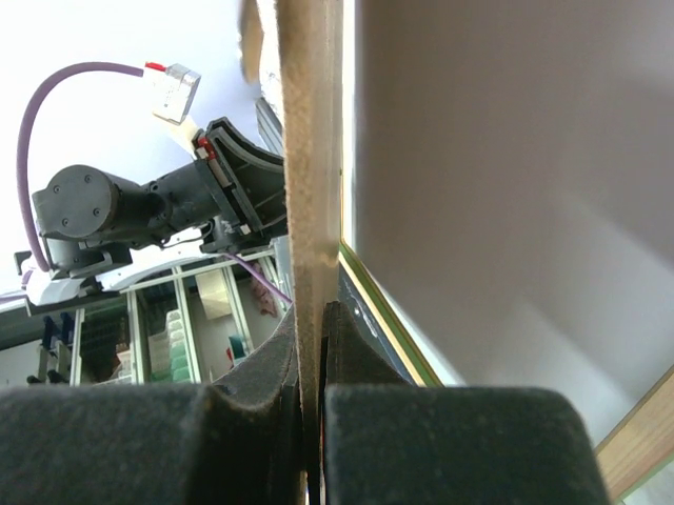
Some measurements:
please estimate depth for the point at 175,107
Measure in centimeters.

35.0 cm

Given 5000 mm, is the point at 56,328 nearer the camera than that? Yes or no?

yes

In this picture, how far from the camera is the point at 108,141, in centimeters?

71.4 cm

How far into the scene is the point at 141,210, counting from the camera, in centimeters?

36.8 cm

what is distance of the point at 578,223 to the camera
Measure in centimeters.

17.4 cm

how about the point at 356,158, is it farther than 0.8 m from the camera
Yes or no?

no

